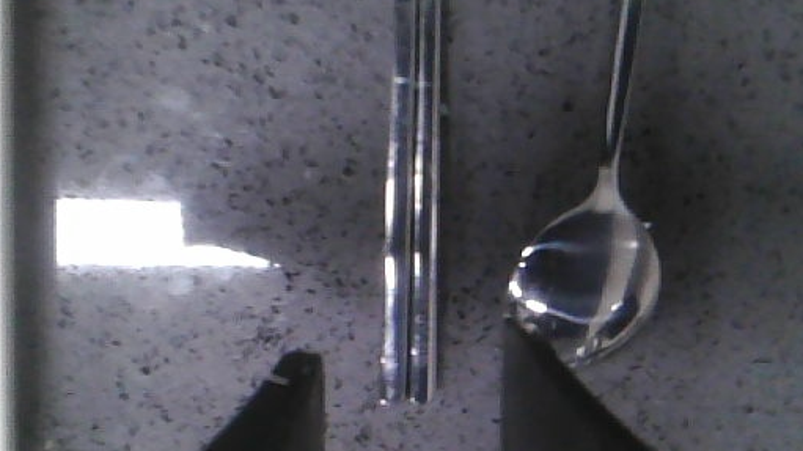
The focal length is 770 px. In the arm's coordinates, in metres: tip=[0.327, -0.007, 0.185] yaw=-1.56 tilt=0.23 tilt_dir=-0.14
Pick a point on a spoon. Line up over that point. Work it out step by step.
Spoon: pixel (583, 286)
Spot straight below the gripper: (407, 281)
Error right in the image ≈ 0.045 m
Error up in the image ≈ -0.003 m
Image right, in the arm's axes = (cos(yaw), sin(yaw)) = (cos(-1.56), sin(-1.56)) = (0.011, -1.000)
Image up, in the arm's axes = (-sin(yaw), cos(yaw)) = (1.000, 0.011)
Move = error right × image right + error up × image up = 0.045 × (0.011, -1.000) + (-0.003) × (1.000, 0.011) = (-0.003, -0.045) m
Goal = tip + move = (0.327, -0.007) + (-0.003, -0.045) = (0.324, -0.052) m
Distance to move = √((-0.003)² + (-0.045)²) = 0.045 m
Already lined up (within 0.02 m)? 0.045 ≥ 0.02, so no
